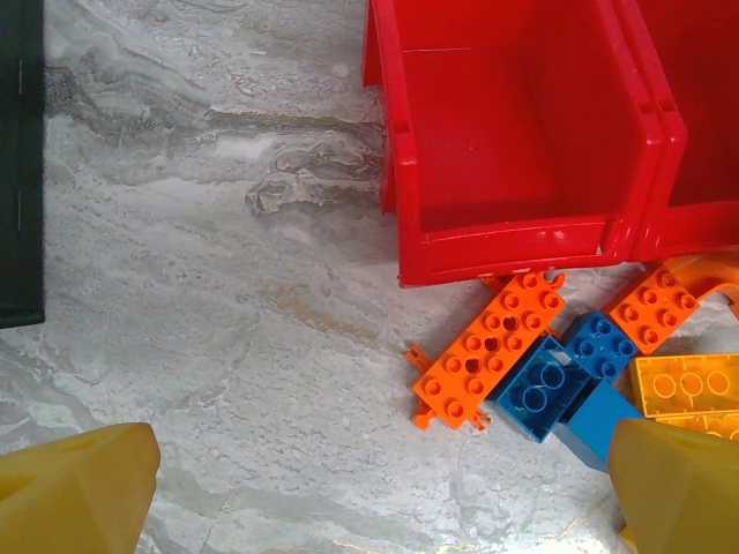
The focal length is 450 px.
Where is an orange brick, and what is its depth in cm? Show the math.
Location: (658, 306)
Edge pixels: (635, 290), (674, 331)
Apparent size = sqrt((674 - 635)**2 + (331 - 290)**2) = 57 px
Real size ~ 3.1 cm
Depth = focal length * real size / apparent size = 450 * 3.1 / 57 = 24.5 cm
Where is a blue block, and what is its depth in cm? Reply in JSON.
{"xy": [594, 339], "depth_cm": 24.9}
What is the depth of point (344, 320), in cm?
25.9
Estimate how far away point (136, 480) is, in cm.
8.7
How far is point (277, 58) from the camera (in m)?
0.293
